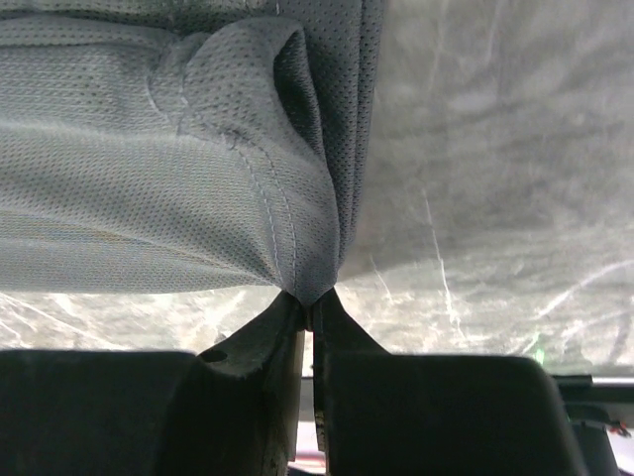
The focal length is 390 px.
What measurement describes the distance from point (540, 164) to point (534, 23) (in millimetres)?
37

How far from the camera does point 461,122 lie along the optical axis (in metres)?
0.089

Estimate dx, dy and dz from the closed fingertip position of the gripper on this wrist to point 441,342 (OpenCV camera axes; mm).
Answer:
(64, 35, 46)

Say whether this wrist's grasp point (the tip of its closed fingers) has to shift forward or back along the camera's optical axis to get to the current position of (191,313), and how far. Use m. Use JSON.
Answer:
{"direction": "forward", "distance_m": 0.042}

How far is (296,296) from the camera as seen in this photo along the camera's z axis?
0.121 metres

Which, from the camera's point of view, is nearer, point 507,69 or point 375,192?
point 507,69

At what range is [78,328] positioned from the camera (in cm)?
22.1

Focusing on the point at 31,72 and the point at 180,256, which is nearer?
the point at 31,72

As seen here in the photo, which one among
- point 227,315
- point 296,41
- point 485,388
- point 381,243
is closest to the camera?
point 485,388

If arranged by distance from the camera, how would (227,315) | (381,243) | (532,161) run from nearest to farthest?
(532,161) < (381,243) < (227,315)

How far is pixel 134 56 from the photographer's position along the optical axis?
0.257 ft

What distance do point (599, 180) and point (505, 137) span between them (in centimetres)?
3.1

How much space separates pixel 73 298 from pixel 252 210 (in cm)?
13.1

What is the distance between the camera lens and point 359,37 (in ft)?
0.246

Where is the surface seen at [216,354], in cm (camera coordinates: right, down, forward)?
(-2.1, 2.3, 7.6)

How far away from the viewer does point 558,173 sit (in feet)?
0.324

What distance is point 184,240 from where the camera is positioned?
0.420 ft

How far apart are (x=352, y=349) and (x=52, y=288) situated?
0.477ft

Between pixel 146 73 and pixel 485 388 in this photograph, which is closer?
pixel 485 388

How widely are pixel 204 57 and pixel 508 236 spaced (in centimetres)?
10.0

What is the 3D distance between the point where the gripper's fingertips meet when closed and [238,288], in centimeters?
3.5

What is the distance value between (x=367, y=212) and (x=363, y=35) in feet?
0.177

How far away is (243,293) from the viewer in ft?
0.550

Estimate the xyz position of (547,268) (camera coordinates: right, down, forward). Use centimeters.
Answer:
(7.7, 1.1, 13.4)

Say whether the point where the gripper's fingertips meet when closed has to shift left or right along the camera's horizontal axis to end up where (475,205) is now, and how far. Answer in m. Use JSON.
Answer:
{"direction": "right", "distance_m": 0.049}

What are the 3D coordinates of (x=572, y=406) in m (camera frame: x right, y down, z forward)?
(0.147, 0.101, 0.229)

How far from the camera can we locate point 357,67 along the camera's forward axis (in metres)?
0.079
